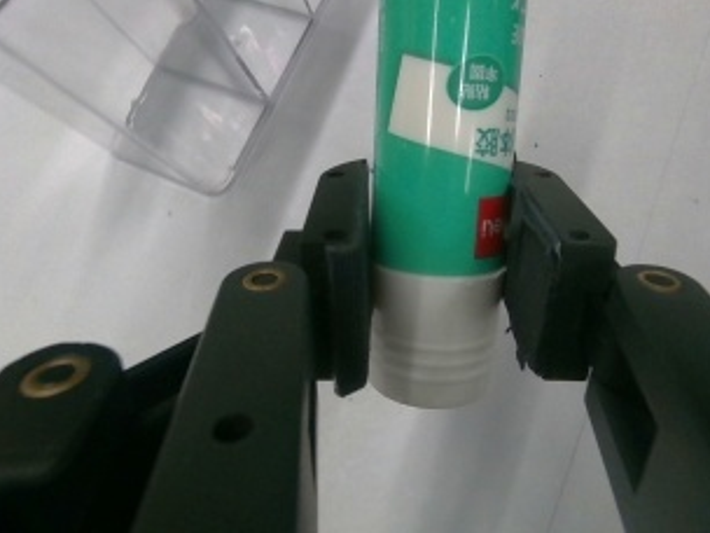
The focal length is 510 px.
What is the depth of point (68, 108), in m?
0.218
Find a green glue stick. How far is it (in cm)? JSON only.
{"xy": [451, 12], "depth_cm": 8.4}
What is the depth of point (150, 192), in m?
0.203
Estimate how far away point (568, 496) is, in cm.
15.5
